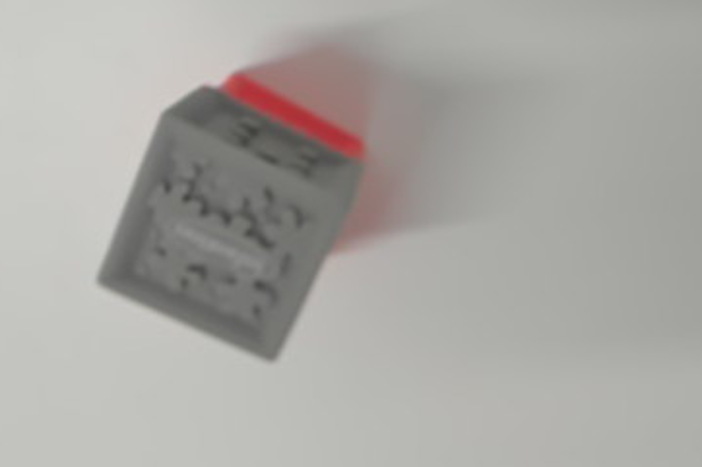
### Let's figure out how wide the grey cube at x=237, y=210 is. Use inches. Tell me briefly.
About 2.2 in.

### What's the camera depth reading for the grey cube at x=237, y=210? Use inches. Tell me briefly.
10.9 in, roughly.

